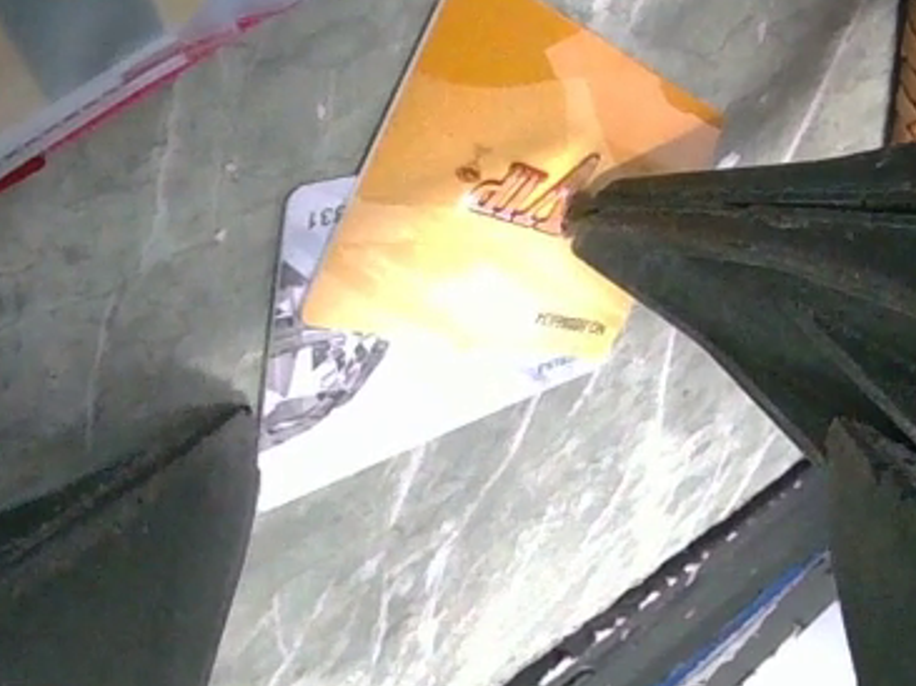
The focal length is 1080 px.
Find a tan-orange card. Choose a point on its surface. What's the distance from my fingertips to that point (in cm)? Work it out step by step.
Where the fingertips would meet: pixel (535, 437), depth ≈ 14.9 cm
Tan-orange card: pixel (534, 116), depth ≈ 16.7 cm
Ahead = object depth - fingertip depth = 16.7 - 14.9 = 1.8 cm
Right of the fingertips ≈ -0.1 cm
Down from the fingertips ≈ -4.7 cm
Total distance = sqrt(ahead^2 + right^2 + down^2) = sqrt(1.8^2 + (-0.1)^2 + (-4.7)^2) = 5.0 cm
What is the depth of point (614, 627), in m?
0.307
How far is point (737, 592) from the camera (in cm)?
38.1
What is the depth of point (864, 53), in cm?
24.9
